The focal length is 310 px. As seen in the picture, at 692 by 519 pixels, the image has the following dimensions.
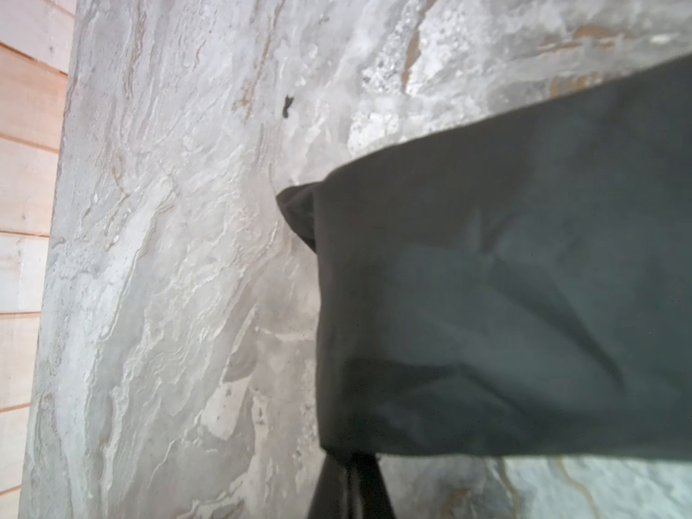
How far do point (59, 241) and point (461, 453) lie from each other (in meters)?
0.296

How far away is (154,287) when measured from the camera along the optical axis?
0.563ft

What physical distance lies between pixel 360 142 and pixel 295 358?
8.2cm

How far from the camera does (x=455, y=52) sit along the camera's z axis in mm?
101

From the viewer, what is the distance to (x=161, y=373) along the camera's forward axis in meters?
0.163

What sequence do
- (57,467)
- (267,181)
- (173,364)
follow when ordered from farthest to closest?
(57,467) → (173,364) → (267,181)

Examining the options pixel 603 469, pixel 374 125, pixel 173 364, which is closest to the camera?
pixel 603 469

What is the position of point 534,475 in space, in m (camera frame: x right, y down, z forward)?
(0.050, 0.054, 0.081)

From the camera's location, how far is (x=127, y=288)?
0.185 m

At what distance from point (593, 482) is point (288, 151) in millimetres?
140

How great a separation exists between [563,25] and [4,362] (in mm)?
412

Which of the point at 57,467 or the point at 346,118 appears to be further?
the point at 57,467

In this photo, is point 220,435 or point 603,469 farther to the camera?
point 220,435

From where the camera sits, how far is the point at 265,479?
0.125 m

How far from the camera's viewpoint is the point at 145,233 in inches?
7.10

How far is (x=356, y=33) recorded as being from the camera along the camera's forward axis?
0.393ft

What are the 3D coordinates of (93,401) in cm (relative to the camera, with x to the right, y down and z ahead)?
(-15.9, 8.4, 19.6)

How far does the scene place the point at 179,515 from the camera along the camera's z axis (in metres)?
0.149

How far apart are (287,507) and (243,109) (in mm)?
160

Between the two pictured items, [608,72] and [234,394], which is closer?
[608,72]

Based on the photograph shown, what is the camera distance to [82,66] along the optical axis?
0.235m

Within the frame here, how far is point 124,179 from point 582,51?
23.1 centimetres

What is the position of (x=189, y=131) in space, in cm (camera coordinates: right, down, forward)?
(-8.3, -6.3, 16.6)
